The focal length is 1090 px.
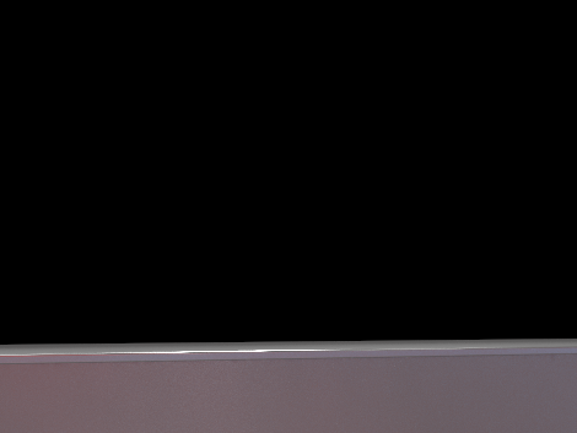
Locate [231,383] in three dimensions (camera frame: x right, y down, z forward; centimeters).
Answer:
(-6, 19, 126)

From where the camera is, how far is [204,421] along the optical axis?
1244 millimetres

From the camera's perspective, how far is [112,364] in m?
1.22

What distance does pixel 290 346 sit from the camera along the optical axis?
166 centimetres

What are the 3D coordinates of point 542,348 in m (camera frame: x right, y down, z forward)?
(0.33, 0.17, 1.40)

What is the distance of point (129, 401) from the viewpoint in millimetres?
1218

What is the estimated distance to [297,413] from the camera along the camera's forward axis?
1.28m

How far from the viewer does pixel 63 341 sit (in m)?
1.99

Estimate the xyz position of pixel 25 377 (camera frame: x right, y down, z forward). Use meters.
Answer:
(-0.28, 0.17, 1.18)

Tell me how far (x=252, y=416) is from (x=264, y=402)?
21mm

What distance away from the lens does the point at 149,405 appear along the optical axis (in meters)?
1.22

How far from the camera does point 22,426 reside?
1.18 m

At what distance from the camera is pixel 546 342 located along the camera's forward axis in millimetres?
1863
